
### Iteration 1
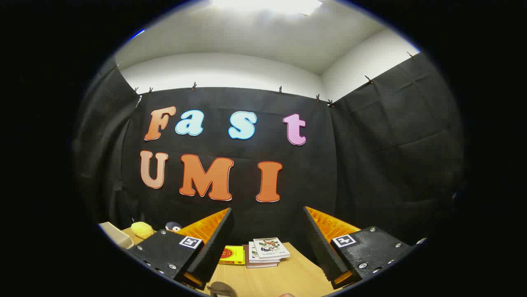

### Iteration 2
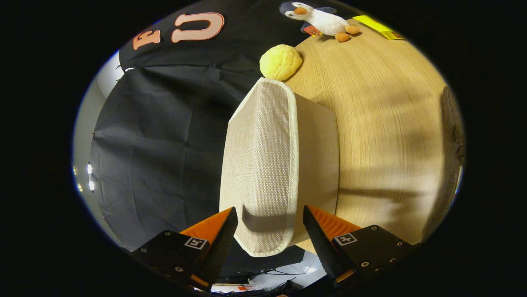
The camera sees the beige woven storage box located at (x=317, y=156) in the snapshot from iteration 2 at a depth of 7.1 inches.

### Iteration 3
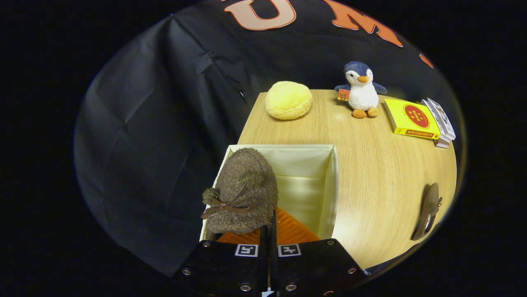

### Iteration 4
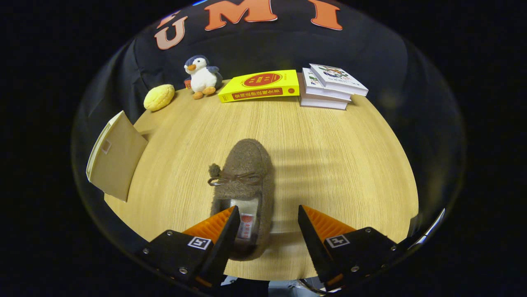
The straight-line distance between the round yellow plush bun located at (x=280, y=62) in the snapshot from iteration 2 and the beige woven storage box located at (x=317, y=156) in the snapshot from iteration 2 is 14.2 inches.
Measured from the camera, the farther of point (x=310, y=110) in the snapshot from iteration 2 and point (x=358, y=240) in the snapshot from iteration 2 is point (x=310, y=110) in the snapshot from iteration 2.
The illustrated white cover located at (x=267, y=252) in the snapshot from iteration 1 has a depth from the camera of 19.3 inches.
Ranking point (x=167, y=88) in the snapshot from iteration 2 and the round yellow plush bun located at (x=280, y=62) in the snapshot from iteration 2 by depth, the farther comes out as point (x=167, y=88) in the snapshot from iteration 2.
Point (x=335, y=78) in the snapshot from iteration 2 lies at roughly 9.6 inches from the camera.
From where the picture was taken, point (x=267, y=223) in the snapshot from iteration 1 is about 30.7 inches away.
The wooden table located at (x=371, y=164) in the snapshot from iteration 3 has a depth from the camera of 11.8 inches.
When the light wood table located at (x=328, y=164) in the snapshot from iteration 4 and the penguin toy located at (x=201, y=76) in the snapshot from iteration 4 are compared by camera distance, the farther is the penguin toy.
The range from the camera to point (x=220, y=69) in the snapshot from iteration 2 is 28.4 inches.
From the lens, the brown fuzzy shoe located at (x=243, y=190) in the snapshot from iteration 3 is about 4.8 inches away.
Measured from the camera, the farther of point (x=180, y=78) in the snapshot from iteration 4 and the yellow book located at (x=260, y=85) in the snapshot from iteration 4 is point (x=180, y=78) in the snapshot from iteration 4.
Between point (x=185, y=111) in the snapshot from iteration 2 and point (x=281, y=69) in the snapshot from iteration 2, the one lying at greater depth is point (x=185, y=111) in the snapshot from iteration 2.
